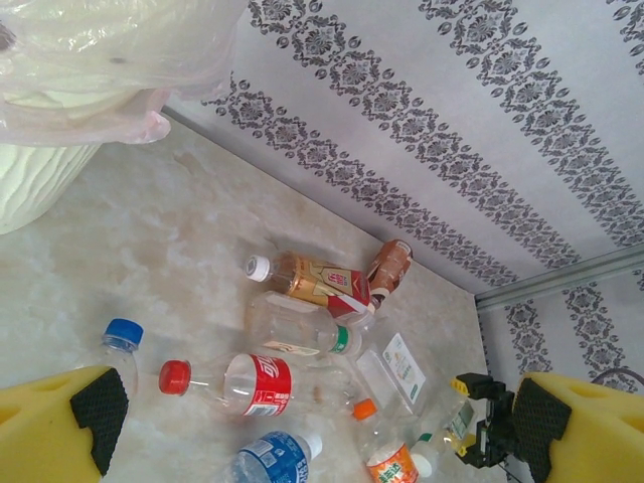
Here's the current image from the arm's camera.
Prompt: If the end effector should aim straight at the blue label, what in-plane move is needed in cm? Digits only. Count right and up as positive.
Response: (-3.8, -27.8)

Prompt: Do we move right or left to line up with the blue-capped bottle located at 124,334?
Response: left

Prompt: Could you estimate how far the blue label is from the camera in cm? Digits only.
Response: 38.3

Prompt: How far from the camera would you say the blue-capped bottle located at 124,334 is in cm? Digits only.
Response: 34.3

